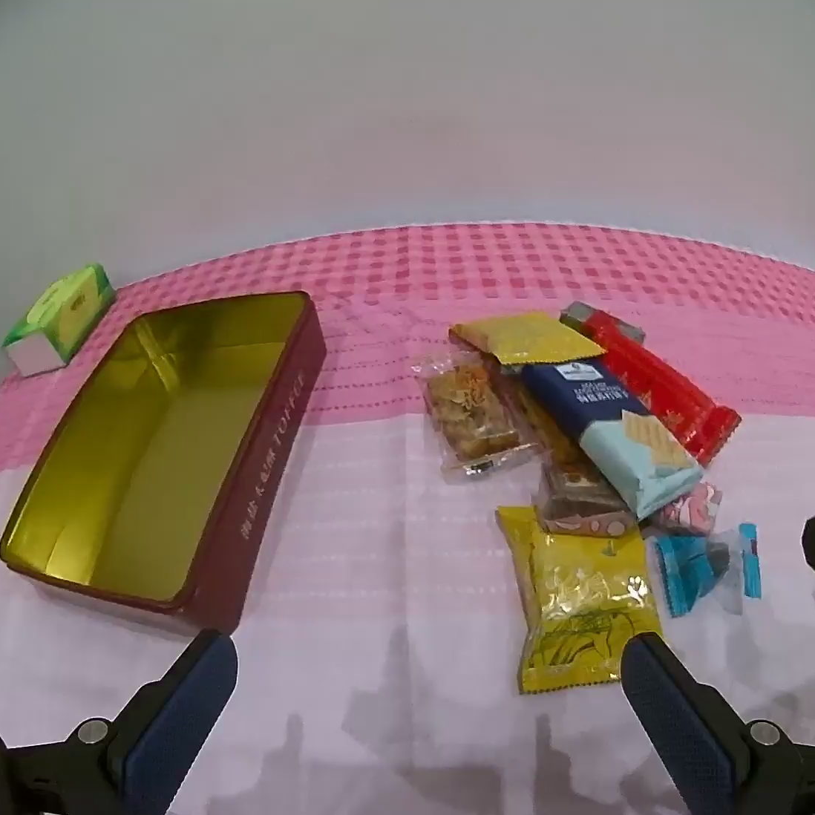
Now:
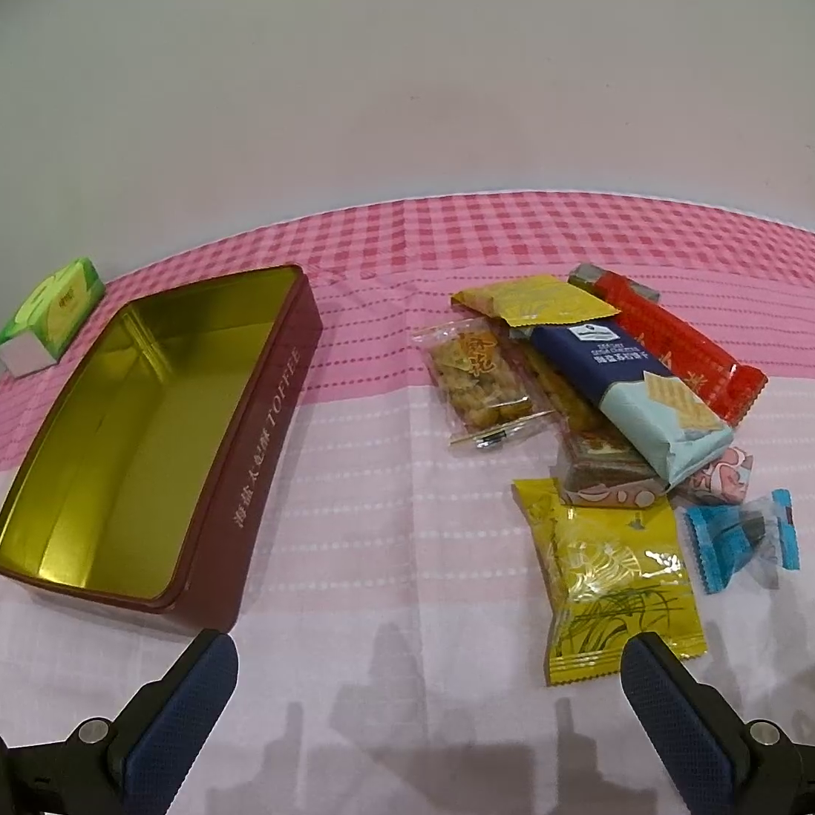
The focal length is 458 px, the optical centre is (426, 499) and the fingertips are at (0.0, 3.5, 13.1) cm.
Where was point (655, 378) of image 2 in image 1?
[633, 417]
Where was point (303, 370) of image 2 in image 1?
[307, 392]
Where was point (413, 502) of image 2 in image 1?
[405, 521]
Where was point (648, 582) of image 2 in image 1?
[616, 604]
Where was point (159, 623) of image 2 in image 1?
[167, 624]
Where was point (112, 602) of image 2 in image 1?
[122, 601]
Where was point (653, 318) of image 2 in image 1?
[637, 358]
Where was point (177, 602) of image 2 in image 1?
[187, 605]
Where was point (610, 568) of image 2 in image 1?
[581, 590]
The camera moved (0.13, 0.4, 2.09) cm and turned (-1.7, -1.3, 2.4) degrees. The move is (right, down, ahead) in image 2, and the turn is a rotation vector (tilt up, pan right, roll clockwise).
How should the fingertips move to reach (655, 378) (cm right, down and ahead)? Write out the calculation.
In image 1: (633, 417)
Lens distortion: too large to triangulate
Estimated depth ≈ 19.9 cm
Right of the camera ≈ 11.3 cm
Down from the camera ≈ -5.9 cm
Offset = (right, down, depth) − fingertips = (11.3, -5.9, 19.9) − (0.0, 3.5, 13.1) = (11.3, -9.4, 6.8) cm
Would closing now pinch that exact spot? no
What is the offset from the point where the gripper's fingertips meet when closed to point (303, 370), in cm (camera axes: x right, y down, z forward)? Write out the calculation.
In image 1: (307, 392)
Lens distortion: too large to triangulate
Estimated depth ≈ 27.8 cm
Right of the camera ≈ -7.9 cm
Down from the camera ≈ -8.2 cm
Offset = (right, down, depth) − fingertips = (-7.9, -8.2, 27.8) − (0.0, 3.5, 13.1) = (-7.9, -11.7, 14.7) cm
Would closing now pinch that exact spot? no
